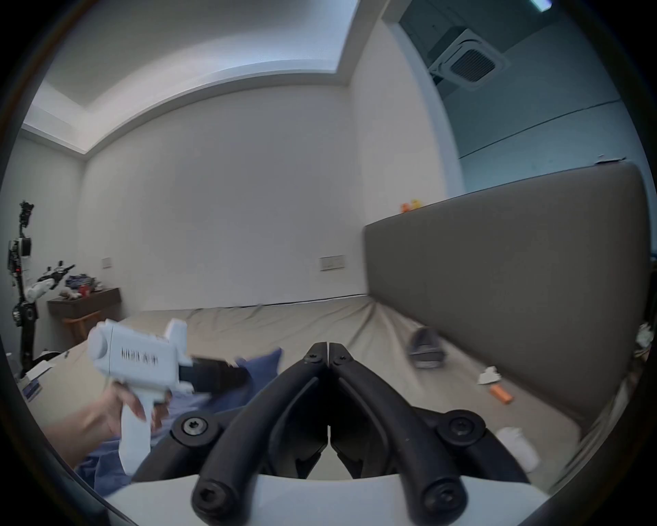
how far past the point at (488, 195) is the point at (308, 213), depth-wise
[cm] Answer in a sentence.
Relative to the camera, the point at (308, 213) is deeper than the point at (488, 195) by 93.5 cm.
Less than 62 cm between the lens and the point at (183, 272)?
Nope.
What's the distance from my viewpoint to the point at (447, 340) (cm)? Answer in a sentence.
The scene depth at the point at (447, 340) is 57.5 cm.
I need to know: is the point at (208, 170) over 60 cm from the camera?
Yep.
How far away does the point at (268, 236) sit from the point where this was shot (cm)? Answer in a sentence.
Along the camera's viewing axis, the point at (268, 236) is 128.3 cm out.
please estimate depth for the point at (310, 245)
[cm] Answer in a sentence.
The camera sees the point at (310, 245) at a depth of 133.3 cm.
